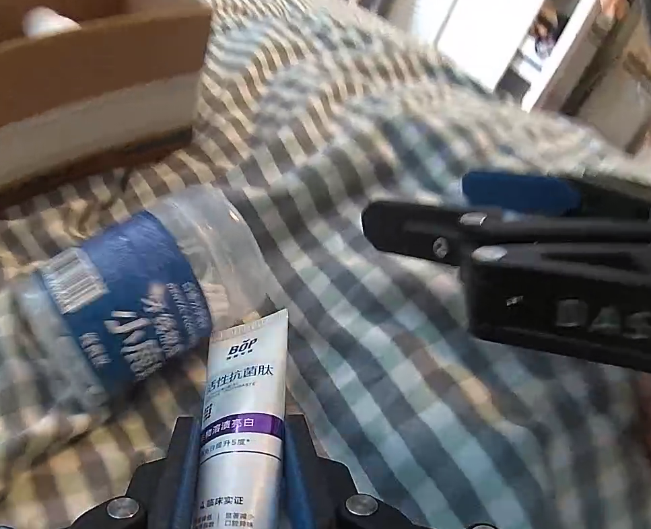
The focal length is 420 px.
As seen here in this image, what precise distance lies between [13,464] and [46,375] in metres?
0.036

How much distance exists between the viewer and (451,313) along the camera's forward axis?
0.147 metres

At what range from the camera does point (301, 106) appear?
0.822ft

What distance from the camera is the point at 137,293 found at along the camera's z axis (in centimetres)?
12.5

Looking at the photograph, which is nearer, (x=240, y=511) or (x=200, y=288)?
(x=240, y=511)

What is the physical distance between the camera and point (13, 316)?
12.8cm

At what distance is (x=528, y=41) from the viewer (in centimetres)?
193.9

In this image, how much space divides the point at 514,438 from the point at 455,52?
2682 mm

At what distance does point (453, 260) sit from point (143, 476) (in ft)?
0.328

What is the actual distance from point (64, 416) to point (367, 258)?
0.133 metres

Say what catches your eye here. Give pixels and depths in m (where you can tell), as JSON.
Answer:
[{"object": "clear plastic jar", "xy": [126, 301]}, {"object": "white toothpaste tube", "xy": [237, 476], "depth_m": 0.089}]

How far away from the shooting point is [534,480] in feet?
0.313

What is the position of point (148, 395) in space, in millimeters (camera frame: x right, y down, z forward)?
(-70, 52, 148)

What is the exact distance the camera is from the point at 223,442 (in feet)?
0.324

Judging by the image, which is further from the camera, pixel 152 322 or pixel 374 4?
pixel 374 4

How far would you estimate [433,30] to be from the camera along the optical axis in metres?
2.278

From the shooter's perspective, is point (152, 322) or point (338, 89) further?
point (338, 89)

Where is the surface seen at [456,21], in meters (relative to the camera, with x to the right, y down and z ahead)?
(0.877, -1.497, 2.155)
